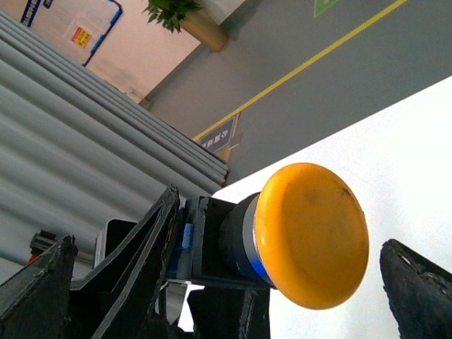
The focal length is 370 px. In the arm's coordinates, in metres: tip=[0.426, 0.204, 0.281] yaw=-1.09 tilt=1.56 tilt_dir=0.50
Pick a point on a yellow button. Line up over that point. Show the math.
Yellow button: pixel (313, 236)
Where the gripper would land: (241, 261)
Error right in the image ≈ 0.021 m
Error up in the image ≈ -0.005 m (as if seen from straight overhead; perspective puts the point's pixel above the landing spot)
Image right, in the arm's axes = (cos(yaw), sin(yaw)) = (cos(-1.09), sin(-1.09)) = (0.462, -0.887)
Image up, in the arm's axes = (-sin(yaw), cos(yaw)) = (0.887, 0.462)
Move = error right · image right + error up · image up = 0.021 · (0.462, -0.887) + (-0.005) · (0.887, 0.462) = (0.005, -0.021) m
Target = tip + move = (0.426, 0.204) + (0.005, -0.021) = (0.431, 0.183) m
Distance to move = √(0.005² + (-0.021)²) = 0.022 m
Already lined up (within 0.02 m)? 0.022 ≥ 0.02, so no
